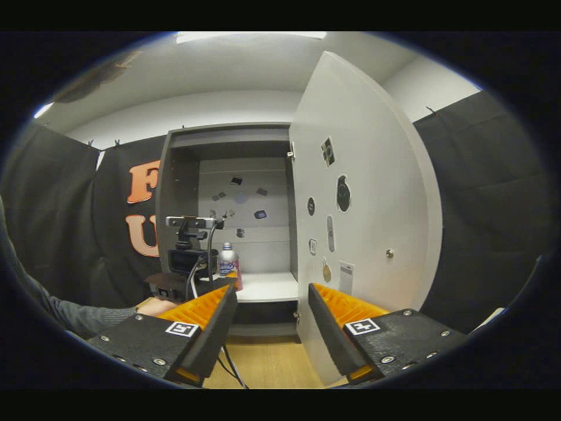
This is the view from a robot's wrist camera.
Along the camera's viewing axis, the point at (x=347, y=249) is 21.1 cm out.
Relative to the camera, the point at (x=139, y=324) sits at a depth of 5.7 cm.
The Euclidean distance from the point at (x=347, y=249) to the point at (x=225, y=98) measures 237.1 cm.
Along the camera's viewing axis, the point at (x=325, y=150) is 26.0 cm out.
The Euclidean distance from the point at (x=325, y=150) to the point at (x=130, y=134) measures 243.8 cm.
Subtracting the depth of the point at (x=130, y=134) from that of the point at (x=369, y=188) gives -134.4 cm.
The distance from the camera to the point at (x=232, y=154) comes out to 73.3 cm.
